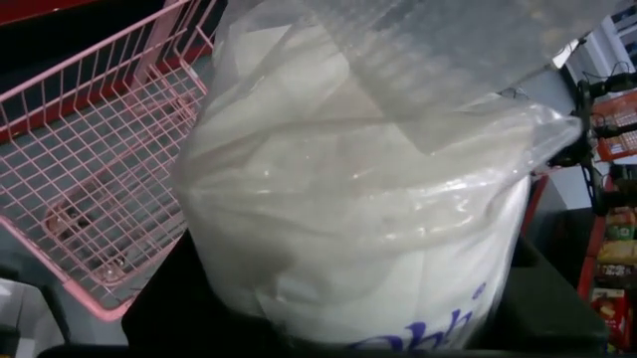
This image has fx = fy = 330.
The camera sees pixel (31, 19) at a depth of 685 millimetres.
